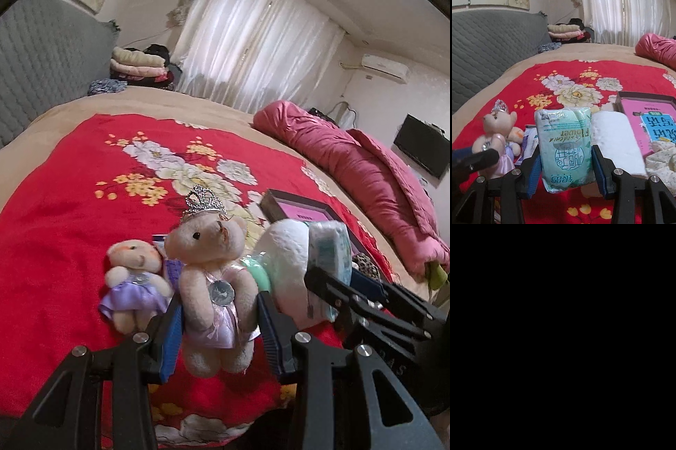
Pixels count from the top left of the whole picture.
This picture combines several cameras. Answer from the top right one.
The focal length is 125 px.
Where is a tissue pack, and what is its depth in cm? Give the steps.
Pixel: (567, 148)
Opposite edges: (540, 151), (591, 147)
Size in pixels = √((591 - 540)² + (151 - 147)²) = 51 px
Physical size ≈ 4.4 cm
Depth = focal length × physical size / size in pixels = 125 × 4.4 / 51 = 10.8 cm
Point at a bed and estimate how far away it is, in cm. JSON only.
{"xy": [476, 106], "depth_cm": 41.9}
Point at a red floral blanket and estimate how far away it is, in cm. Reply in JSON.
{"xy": [550, 74], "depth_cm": 58.7}
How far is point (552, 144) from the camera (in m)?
0.100
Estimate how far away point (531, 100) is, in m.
0.387
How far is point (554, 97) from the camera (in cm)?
40.4
